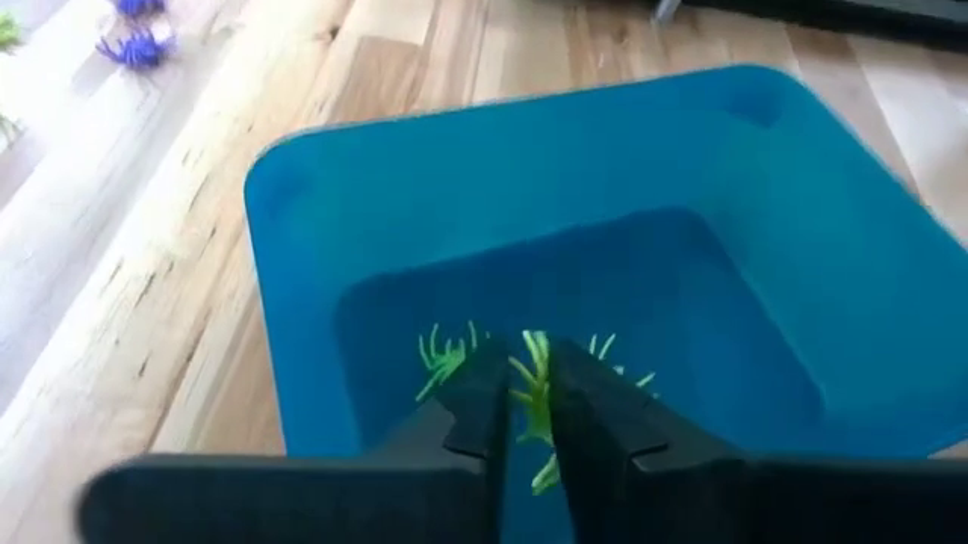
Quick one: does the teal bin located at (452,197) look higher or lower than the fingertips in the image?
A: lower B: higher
B
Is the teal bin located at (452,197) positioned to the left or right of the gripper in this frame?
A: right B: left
B
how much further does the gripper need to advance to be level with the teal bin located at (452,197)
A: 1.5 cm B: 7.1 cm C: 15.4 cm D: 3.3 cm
B
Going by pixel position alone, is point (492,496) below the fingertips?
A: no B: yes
B
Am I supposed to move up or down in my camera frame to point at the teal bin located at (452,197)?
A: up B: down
A
